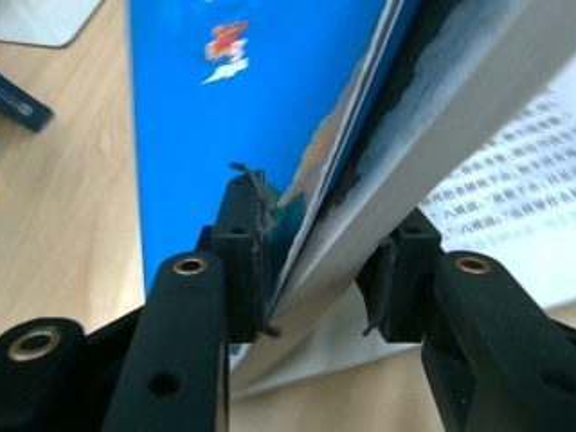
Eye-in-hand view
> I'd like to know which is nearer the camera: pixel (254, 281) or pixel (486, 224).
pixel (254, 281)
> Tell me how far into the scene pixel (132, 287) sits, measured from the camera.
161 millimeters
> Give me the depth of pixel (418, 387).
124 millimeters
> So is pixel (195, 254) further from the camera than 100 millimeters, would you say?
no
> How far away does pixel (402, 252) sit from the point where this was shot?
79 millimeters
> How far away does pixel (51, 207) sit from the point where this was shot?
191 millimeters
